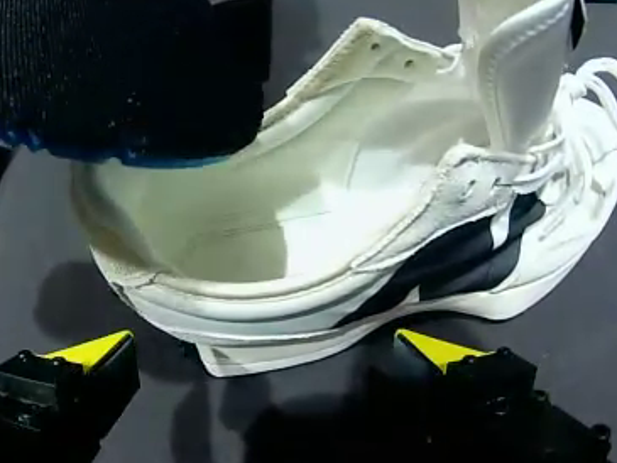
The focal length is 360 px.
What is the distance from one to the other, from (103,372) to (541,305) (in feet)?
0.681

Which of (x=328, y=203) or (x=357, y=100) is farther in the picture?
(x=328, y=203)

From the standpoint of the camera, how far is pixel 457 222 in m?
0.100

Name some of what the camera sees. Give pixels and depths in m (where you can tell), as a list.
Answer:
- shoe [393,193]
- insole [5,34]: 0.036 m
- tongue [524,0]

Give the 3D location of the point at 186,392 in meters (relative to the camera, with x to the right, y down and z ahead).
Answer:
(-0.064, 0.090, 0.174)

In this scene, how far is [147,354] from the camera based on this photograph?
0.611 ft

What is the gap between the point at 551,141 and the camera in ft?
0.329

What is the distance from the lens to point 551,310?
0.548 feet

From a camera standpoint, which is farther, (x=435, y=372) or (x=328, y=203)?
(x=328, y=203)

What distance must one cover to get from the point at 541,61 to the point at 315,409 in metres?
0.170

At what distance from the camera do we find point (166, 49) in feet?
0.195

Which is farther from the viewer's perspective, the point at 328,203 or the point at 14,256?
the point at 14,256

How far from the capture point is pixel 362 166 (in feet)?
0.528

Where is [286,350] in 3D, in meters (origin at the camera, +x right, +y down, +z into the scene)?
(-0.009, 0.056, 0.161)

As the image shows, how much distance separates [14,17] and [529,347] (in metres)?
0.233

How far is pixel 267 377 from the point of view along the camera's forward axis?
0.572 feet

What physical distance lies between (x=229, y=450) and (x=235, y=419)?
0.018m

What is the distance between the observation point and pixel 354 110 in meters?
0.140
